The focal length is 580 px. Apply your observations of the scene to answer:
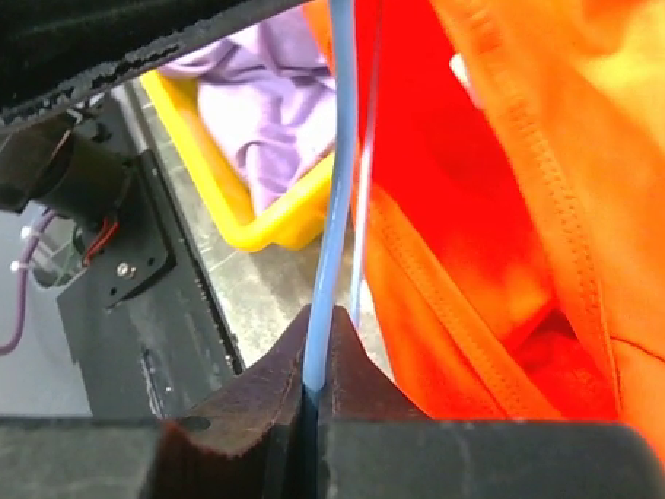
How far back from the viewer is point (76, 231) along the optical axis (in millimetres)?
477

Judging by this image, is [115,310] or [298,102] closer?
[298,102]

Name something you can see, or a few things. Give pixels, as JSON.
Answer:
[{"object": "hanger wire", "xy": [343, 148]}]

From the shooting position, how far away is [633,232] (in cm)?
16.8

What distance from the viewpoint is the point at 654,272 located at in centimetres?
16.7

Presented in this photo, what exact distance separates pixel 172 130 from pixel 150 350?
155 mm

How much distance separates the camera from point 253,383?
0.304ft

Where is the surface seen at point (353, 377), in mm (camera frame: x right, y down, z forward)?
(4, 21, 95)

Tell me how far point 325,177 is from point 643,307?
0.18m

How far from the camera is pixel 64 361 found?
1.469 ft

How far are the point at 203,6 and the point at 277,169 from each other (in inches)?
12.00

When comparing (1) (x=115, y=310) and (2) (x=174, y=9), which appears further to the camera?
(1) (x=115, y=310)

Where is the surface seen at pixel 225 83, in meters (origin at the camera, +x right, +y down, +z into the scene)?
(-0.079, -0.122, 0.422)

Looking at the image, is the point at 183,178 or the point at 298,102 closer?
the point at 298,102

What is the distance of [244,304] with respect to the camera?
0.39 m

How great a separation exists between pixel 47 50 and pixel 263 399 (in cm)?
5.6

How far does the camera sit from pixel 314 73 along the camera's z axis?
0.40 meters

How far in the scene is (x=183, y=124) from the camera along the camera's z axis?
38.3cm
